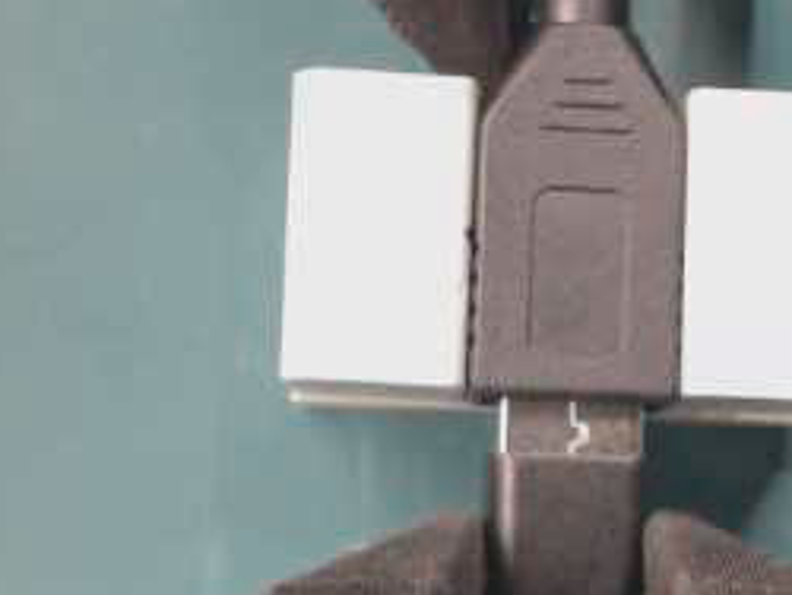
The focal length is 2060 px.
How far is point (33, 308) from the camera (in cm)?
18.0
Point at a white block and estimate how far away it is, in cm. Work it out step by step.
Pixel: (381, 166)
Edge pixels: (371, 387), (386, 74)
Span in the image = √((386 - 371)² + (387 - 74)²) = 313 px
Actual span ≈ 2.6 cm
Depth = focal length × actual span / span in the image = 2060 × 2.6 / 313 = 17.1 cm
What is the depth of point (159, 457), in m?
0.18
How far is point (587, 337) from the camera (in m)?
0.17
